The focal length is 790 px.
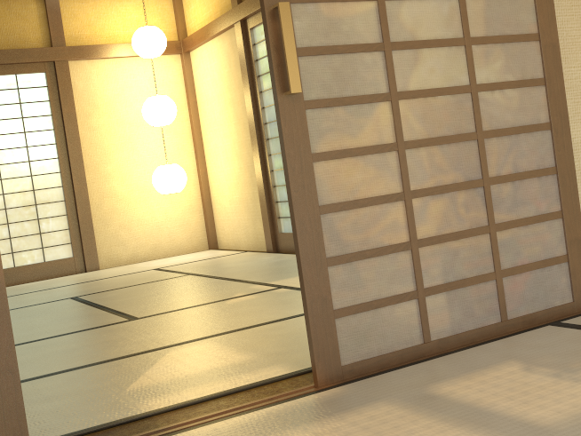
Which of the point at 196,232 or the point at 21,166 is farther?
the point at 196,232

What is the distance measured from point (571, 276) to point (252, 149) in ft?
15.5

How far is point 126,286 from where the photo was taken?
6409 millimetres

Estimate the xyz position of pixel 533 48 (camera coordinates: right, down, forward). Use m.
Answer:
(0.97, -0.68, 3.15)

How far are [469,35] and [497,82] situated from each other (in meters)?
0.22

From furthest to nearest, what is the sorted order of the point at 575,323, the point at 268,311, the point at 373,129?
1. the point at 268,311
2. the point at 575,323
3. the point at 373,129

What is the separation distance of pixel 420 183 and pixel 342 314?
1.88 ft

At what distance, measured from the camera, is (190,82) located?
8.77m

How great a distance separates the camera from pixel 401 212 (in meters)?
2.84

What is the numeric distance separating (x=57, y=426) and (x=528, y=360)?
1578mm

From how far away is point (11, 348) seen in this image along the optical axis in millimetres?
2209

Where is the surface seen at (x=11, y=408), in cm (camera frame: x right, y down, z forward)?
(-78, 53, 221)

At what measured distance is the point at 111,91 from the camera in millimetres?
8435

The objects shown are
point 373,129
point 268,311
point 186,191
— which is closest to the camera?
point 373,129

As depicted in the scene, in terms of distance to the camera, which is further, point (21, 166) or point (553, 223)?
point (21, 166)

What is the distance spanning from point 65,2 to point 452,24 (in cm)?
624

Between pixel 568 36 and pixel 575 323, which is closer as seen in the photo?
pixel 575 323

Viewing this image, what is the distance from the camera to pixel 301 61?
2664 millimetres

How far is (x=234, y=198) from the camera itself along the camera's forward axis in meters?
8.30

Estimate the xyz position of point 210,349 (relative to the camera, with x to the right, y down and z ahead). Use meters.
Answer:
(-0.36, 0.58, 3.51)

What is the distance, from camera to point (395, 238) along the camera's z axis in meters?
2.83

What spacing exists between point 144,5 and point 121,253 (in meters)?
2.62

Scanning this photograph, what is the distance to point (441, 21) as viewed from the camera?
2.94 metres
